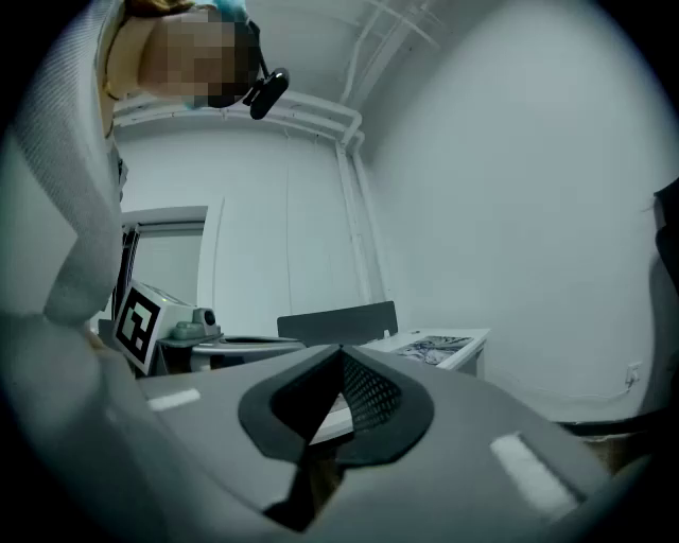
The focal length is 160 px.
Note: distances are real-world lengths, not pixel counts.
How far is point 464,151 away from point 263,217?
4.863ft

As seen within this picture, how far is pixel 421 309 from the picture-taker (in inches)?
46.41

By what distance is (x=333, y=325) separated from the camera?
3.093ft

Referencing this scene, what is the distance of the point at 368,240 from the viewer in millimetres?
1346

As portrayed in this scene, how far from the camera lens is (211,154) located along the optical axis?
1.00 m

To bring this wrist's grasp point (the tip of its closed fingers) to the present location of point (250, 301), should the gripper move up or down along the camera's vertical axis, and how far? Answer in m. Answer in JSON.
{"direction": "down", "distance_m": 0.142}

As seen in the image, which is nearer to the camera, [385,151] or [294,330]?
[294,330]

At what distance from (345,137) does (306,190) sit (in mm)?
863

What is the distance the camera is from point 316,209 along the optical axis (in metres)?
1.25

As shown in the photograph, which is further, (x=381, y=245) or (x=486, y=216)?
(x=381, y=245)

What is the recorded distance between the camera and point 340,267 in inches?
47.20

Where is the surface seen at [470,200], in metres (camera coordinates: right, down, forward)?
(0.820, -0.436, 0.813)

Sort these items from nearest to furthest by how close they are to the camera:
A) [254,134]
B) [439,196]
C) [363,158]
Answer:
[439,196]
[254,134]
[363,158]

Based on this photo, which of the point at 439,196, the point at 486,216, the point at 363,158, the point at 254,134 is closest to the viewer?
the point at 486,216

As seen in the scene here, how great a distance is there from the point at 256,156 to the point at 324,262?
115.2 cm

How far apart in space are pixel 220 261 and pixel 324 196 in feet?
3.13

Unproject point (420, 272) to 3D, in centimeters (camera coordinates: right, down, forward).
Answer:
(62.9, 1.9, 119.7)

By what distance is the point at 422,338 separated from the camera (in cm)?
84.7

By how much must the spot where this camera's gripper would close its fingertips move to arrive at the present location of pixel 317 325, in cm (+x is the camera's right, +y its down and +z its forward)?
(-13.0, 27.3, 80.5)

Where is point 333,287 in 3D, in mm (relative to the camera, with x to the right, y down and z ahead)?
(-53, 130, 1133)

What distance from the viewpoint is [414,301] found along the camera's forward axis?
1249mm

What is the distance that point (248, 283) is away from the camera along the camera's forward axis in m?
0.92

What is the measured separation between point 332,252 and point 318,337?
61.4 cm

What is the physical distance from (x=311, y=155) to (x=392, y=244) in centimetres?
120.8

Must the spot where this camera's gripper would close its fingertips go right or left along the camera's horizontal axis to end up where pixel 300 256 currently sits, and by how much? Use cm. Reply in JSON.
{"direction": "left", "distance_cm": 27.4}

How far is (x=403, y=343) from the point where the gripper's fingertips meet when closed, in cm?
91.3

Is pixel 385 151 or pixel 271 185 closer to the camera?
pixel 271 185
